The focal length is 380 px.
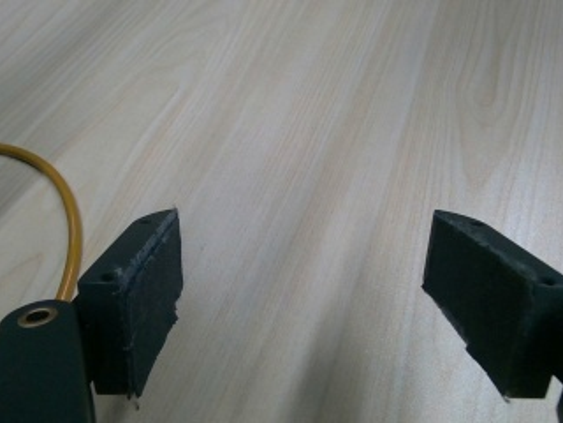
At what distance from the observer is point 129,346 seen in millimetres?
69

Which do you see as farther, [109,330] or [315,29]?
[315,29]

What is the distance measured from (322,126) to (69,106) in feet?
0.47

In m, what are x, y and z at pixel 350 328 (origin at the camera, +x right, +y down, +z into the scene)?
(0.025, 0.043, 0.141)

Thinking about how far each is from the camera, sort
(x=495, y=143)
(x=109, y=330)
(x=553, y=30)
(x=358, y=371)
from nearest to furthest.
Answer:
1. (x=109, y=330)
2. (x=358, y=371)
3. (x=495, y=143)
4. (x=553, y=30)

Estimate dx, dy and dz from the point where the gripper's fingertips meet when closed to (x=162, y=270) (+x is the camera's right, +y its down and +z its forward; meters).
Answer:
(-0.033, 0.006, -0.028)

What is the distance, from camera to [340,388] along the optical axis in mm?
131

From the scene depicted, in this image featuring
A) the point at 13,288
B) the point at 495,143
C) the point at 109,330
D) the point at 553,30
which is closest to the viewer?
the point at 109,330

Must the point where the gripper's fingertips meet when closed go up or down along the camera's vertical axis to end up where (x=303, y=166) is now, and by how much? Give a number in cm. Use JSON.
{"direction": "up", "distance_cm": 2.9}

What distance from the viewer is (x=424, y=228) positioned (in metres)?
0.16

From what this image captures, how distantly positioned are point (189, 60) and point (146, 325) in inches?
7.47

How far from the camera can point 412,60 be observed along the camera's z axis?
0.707 feet

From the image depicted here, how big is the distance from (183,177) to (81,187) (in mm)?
50

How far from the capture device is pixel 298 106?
0.660 ft

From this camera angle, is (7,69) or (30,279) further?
(7,69)

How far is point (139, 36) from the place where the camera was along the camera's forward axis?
0.24 m

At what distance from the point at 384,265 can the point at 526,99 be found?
122mm

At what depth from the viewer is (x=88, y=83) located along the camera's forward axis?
22.0 cm

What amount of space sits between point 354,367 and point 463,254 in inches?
2.61

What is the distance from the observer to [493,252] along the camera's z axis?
78 millimetres

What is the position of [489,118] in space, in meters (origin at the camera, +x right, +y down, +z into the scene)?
(0.103, -0.046, 0.190)

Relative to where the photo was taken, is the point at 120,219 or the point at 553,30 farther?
the point at 553,30

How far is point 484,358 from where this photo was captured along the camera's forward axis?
0.266ft

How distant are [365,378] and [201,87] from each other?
168 millimetres

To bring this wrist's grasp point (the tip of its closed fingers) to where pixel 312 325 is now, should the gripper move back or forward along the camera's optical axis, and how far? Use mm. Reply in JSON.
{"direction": "forward", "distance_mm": 28}

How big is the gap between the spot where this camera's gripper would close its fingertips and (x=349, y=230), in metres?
0.05

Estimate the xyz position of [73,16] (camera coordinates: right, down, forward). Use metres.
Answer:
(-0.144, -0.134, 0.258)
